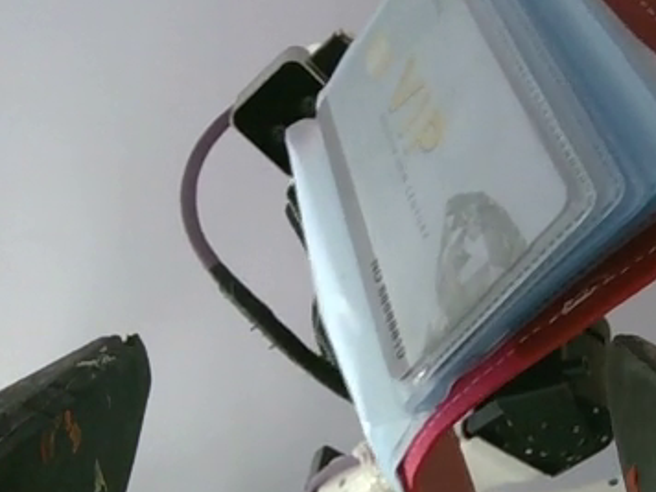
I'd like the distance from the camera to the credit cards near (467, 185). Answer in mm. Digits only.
147

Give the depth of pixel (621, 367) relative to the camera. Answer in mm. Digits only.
135

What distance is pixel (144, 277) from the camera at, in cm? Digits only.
90.3

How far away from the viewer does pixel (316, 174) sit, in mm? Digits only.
202

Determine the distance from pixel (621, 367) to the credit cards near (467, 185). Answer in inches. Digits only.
1.7

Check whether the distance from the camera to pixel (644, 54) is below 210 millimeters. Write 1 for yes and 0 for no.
1

